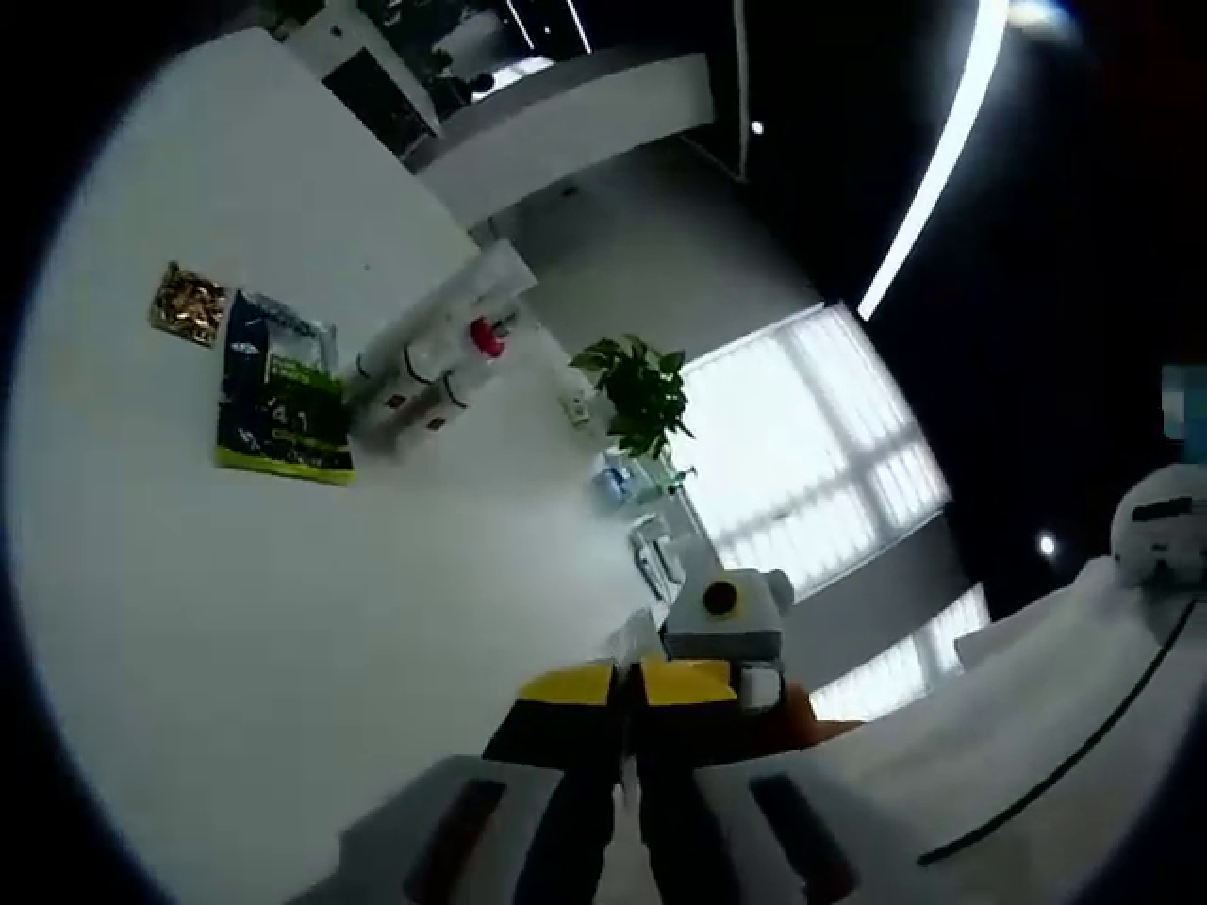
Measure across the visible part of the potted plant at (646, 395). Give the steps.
True size ≈ 31.5 cm
Edge pixels: (618, 341), (667, 433)
Apparent size = √((667 - 618)² + (433 - 341)²) = 104 px
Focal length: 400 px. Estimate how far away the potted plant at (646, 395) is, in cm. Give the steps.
Depth = focal length × true size / apparent size = 400 × 31.5 / 104 = 121.2 cm
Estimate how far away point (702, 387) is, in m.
2.582
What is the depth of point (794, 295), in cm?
248.7
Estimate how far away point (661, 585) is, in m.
1.135
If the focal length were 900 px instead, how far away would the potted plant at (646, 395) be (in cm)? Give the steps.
Depth = focal length × true size / apparent size = 900 × 31.5 / 104 = 272.6 cm
